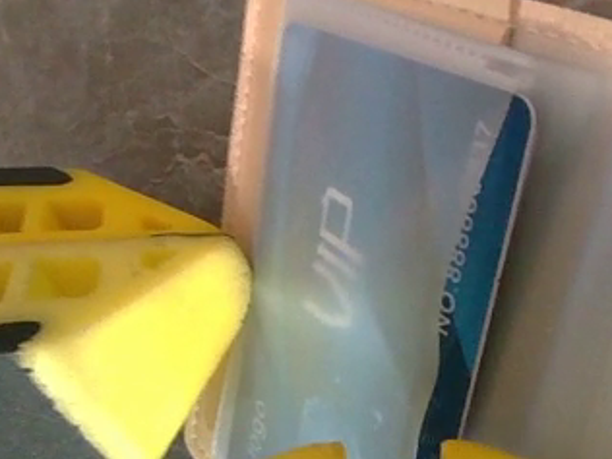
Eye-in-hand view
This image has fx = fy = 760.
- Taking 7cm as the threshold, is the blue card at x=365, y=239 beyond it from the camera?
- Yes
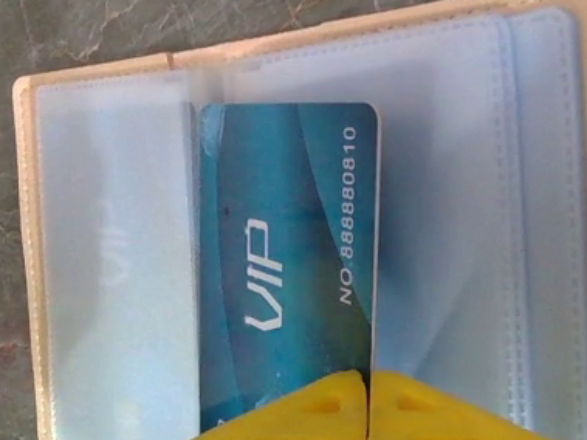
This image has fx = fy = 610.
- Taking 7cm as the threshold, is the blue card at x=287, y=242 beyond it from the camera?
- Yes
